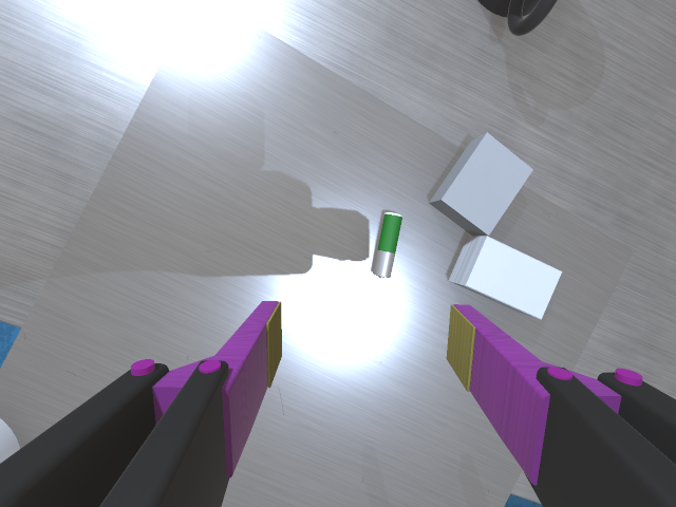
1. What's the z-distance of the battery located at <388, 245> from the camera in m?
About 0.245 m.
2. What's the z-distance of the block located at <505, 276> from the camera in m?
About 0.241 m.
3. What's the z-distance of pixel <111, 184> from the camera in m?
About 0.233 m.
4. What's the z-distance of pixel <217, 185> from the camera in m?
About 0.242 m.
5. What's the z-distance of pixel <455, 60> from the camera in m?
About 0.260 m.
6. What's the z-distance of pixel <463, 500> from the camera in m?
About 0.279 m.
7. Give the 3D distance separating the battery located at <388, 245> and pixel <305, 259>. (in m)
About 0.065 m.
